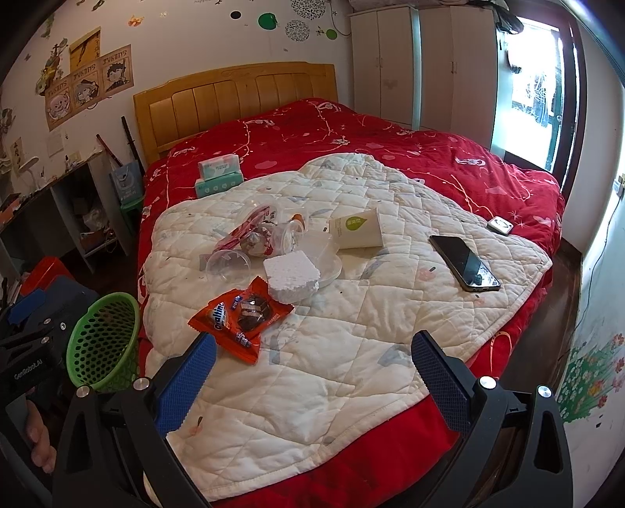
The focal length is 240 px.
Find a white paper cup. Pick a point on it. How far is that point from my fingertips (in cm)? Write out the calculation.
Where the fingertips would meet: pixel (313, 332), depth ≈ 12.9 cm
White paper cup: pixel (358, 229), depth ≈ 37.3 cm
Forward = object depth - fingertip depth = 37.3 - 12.9 = 24.4 cm
Right of the fingertips ≈ 7.2 cm
Down from the fingertips ≈ -9.5 cm
Distance = sqrt(forward^2 + right^2 + down^2) = sqrt(24.4^2 + 7.2^2 + (-9.5)^2) = 27.2 cm
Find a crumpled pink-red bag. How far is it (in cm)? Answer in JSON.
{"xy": [244, 235], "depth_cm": 35.8}
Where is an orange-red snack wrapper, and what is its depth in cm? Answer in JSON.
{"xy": [240, 315], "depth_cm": 25.8}
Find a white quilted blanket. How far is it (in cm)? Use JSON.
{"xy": [352, 352], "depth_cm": 25.6}
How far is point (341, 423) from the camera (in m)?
0.19
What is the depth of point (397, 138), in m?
1.19
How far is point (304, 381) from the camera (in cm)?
22.1
